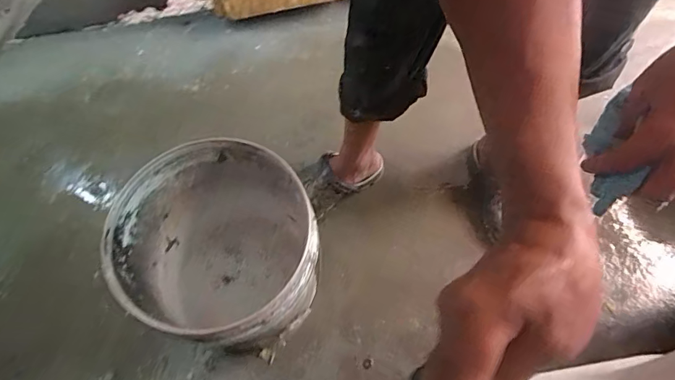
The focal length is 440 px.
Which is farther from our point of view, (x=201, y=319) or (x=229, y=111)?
(x=229, y=111)

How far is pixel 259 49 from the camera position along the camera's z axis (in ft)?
3.857

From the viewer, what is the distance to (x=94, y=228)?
1.155 meters

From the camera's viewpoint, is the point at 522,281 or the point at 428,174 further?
the point at 428,174

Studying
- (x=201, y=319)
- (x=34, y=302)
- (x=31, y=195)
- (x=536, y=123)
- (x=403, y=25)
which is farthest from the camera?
(x=31, y=195)

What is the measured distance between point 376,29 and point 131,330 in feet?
2.449

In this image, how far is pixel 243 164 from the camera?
0.718m

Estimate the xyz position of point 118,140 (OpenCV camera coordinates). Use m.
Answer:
(-0.559, -0.127, 1.120)

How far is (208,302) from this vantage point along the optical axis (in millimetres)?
843

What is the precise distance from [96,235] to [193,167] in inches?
23.82

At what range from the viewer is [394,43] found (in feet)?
2.232

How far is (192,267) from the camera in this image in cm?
86.4

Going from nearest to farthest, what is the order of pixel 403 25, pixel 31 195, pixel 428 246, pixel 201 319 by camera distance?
1. pixel 403 25
2. pixel 201 319
3. pixel 428 246
4. pixel 31 195

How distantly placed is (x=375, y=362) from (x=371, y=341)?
4.0 centimetres

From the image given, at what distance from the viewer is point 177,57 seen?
3.960ft

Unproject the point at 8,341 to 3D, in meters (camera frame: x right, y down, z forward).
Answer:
(-0.734, 0.337, 0.976)

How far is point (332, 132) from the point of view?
3.507 feet

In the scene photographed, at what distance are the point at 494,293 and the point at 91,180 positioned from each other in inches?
42.92

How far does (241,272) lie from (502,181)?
0.691m

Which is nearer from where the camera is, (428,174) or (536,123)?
(536,123)

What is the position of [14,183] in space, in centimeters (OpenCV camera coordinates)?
(-90.2, -1.8, 122.2)

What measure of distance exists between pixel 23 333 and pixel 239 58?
83.5 centimetres

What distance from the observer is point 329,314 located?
35.47 inches
